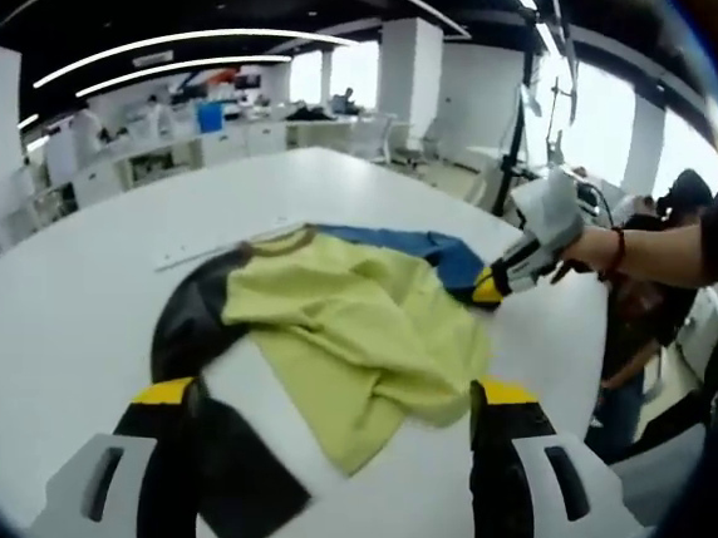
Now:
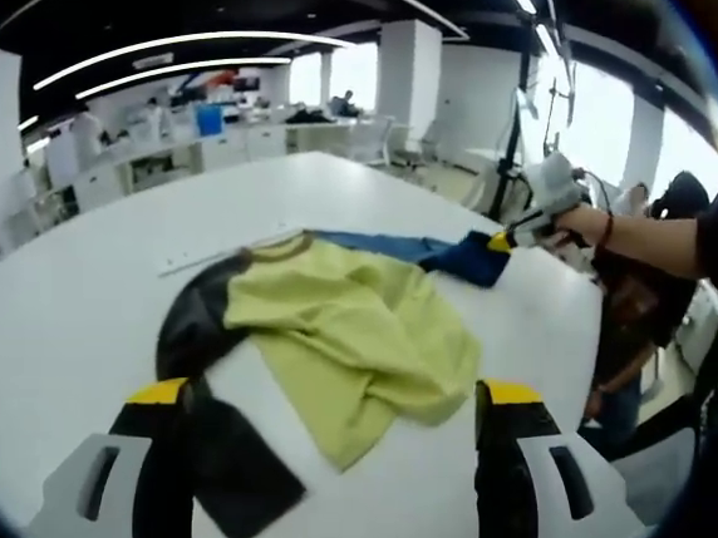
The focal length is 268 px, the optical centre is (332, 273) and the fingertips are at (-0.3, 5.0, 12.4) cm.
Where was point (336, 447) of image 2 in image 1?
[342, 450]
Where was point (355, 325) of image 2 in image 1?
[360, 320]
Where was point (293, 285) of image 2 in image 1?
[294, 279]
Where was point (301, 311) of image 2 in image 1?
[304, 306]
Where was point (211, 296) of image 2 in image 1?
[209, 291]
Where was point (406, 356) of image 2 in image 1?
[413, 353]
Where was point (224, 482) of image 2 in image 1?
[224, 484]
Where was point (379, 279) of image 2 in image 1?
[385, 272]
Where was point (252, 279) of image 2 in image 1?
[252, 273]
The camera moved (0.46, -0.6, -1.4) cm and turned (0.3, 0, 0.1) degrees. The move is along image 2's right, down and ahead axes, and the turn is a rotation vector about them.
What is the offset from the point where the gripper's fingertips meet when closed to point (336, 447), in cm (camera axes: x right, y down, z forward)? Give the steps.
Match in image 1: (342, 450)
Lens distortion: too large to triangulate
Estimated depth ≈ 19.5 cm
Right of the camera ≈ 0.3 cm
Down from the camera ≈ 15.0 cm
From the fingertips = (right, down, depth) - fingertips = (0.3, 15.0, 19.5) - (-0.3, 5.0, 12.4) = (0.6, 10.0, 7.1) cm
If I closed now, would that point be between the fingertips? no
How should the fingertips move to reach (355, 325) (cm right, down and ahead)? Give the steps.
Match in image 1: (360, 320)
Lens distortion: small
Corrected for the turn = (360, 320) rotated by (-0.3, 0, -0.1) degrees = (360, 321)
Parallax in x = 360 - 355 = 5 px, too small to triangulate
Estimated depth ≈ 29.1 cm
Right of the camera ≈ 2.6 cm
Down from the camera ≈ 5.8 cm
From the fingertips = (right, down, depth) - fingertips = (2.6, 5.8, 29.1) - (-0.3, 5.0, 12.4) = (2.9, 0.8, 16.7) cm
If I closed now, would that point be between the fingertips? no
